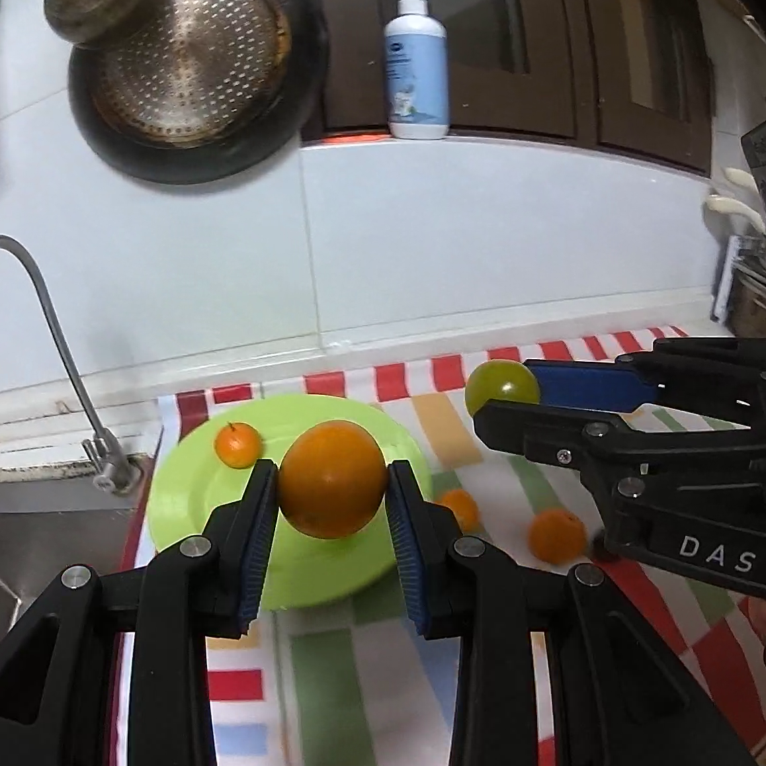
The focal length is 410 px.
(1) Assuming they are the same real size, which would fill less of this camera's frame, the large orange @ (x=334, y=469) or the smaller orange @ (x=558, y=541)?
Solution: the smaller orange
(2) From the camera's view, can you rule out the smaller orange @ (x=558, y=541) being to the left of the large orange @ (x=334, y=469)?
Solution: yes
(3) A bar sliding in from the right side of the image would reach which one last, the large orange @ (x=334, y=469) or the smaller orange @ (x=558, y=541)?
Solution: the large orange
